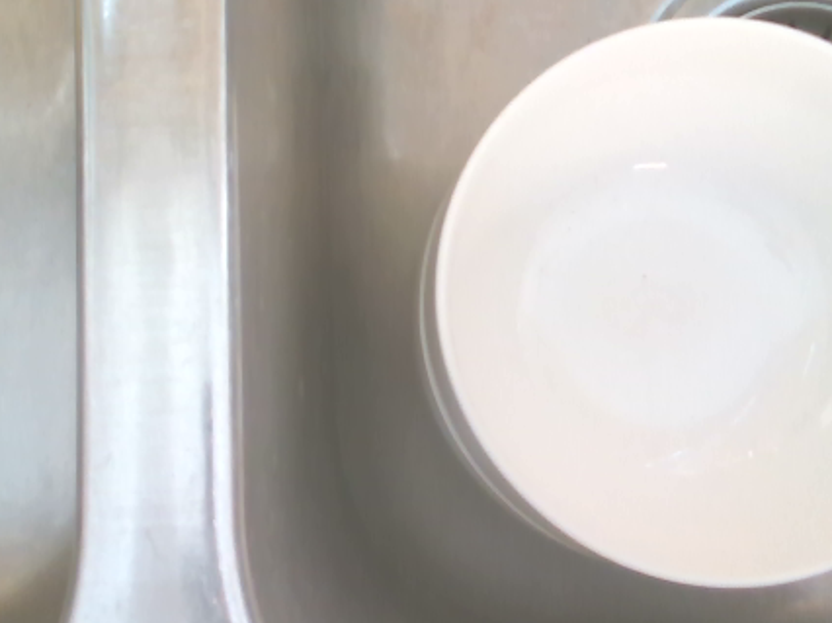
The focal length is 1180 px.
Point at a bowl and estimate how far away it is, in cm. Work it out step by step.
Pixel: (706, 315)
Edge pixels: (705, 20), (705, 584)
Apparent size = 584 - 20 = 564 px
True size ≈ 15.1 cm
Distance = focal length * true size / apparent size = 1180 * 15.1 / 564 = 31.6 cm
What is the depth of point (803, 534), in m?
0.319
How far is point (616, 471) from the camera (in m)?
0.331
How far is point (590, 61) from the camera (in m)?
0.323
